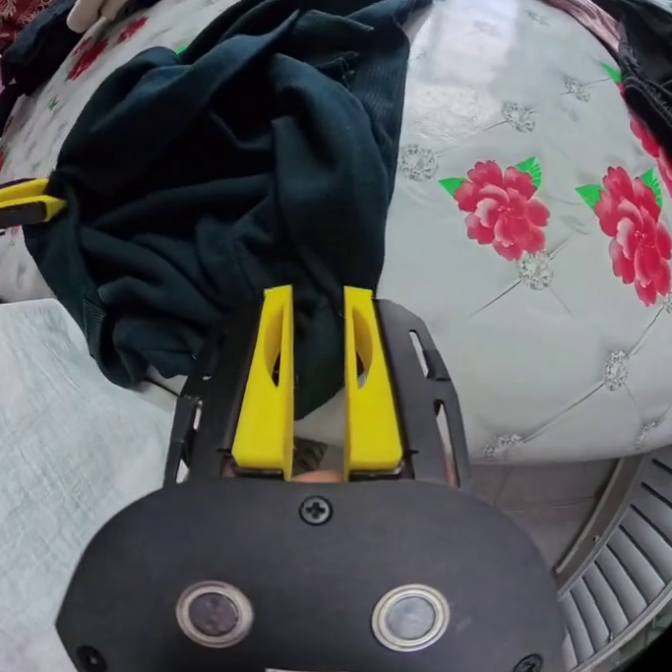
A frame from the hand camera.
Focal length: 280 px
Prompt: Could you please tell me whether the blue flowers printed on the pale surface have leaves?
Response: The printed flowers are actually pinkish red rather than blue, and they do have green leaves.

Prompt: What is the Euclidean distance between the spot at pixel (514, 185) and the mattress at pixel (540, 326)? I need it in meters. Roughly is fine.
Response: That's roughly 0.13 m.

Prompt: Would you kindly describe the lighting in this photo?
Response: Fairly bright, with some glare.

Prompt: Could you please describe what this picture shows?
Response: A black gripper with yellow fingers is positioned at a crumpled dark garment lying on a pale, shiny surface with a floral print, with another yellow gripper tip at the left edge.

